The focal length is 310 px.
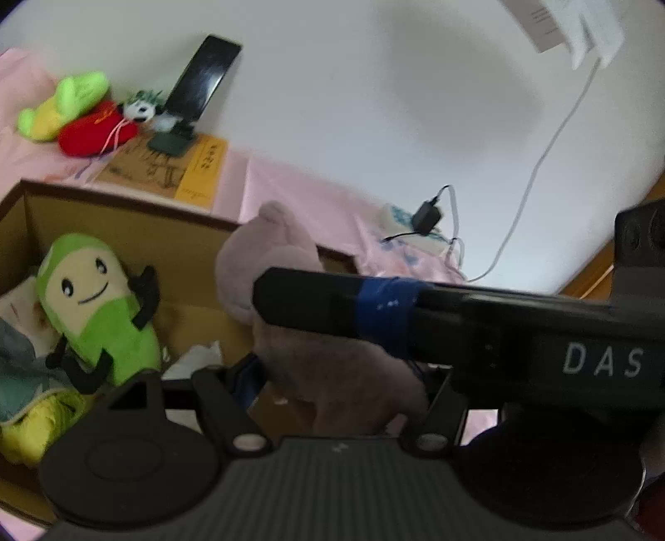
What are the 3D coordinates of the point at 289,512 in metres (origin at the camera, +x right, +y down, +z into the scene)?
(-0.009, 0.040, 0.040)

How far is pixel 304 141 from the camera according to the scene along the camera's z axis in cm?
58.3

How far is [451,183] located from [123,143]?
0.72 meters

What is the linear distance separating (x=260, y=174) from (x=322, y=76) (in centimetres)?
22.1

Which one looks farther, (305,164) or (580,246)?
(580,246)

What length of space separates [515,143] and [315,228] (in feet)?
1.88

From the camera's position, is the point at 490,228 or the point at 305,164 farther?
the point at 490,228

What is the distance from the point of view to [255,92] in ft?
1.60

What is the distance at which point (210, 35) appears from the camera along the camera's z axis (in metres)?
0.38

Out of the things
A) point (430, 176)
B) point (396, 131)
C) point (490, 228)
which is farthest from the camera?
point (490, 228)

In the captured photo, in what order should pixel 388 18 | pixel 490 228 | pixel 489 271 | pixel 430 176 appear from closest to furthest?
1. pixel 388 18
2. pixel 430 176
3. pixel 490 228
4. pixel 489 271

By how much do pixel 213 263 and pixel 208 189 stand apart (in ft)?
0.70

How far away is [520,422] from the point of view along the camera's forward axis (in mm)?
60

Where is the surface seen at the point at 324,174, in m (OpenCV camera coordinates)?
(-0.038, -0.219, 0.647)

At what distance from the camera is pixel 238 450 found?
0.183ft

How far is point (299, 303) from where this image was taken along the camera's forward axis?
8.8 cm

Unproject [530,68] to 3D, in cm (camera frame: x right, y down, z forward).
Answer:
(44.0, -48.2, 49.4)

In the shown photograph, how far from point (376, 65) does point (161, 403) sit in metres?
0.61

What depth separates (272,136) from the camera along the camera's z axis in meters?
0.56

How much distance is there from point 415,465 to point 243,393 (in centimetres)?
7.0

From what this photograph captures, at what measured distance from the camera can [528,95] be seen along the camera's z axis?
549mm

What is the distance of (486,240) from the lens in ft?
2.93

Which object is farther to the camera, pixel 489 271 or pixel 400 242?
pixel 489 271
